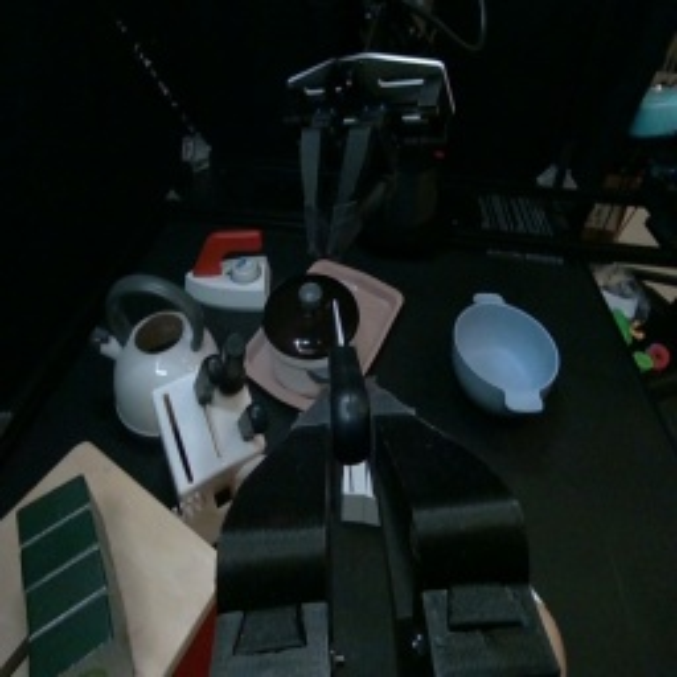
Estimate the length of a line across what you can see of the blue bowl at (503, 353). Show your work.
True size ≈ 11.4 cm
Edge pixels: (476, 399), (530, 315)
Apparent size = sqrt((530 - 476)^2 + (399 - 315)^2) = 100 px
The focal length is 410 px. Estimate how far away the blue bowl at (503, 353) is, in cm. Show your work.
Depth = focal length * true size / apparent size = 410 * 11.4 / 100 = 46.7 cm
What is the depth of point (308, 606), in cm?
7.1
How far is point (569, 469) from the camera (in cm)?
40.7
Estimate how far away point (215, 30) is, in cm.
68.5
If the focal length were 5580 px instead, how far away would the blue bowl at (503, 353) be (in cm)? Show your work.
Depth = focal length * true size / apparent size = 5580 * 11.4 / 100 = 636.1 cm
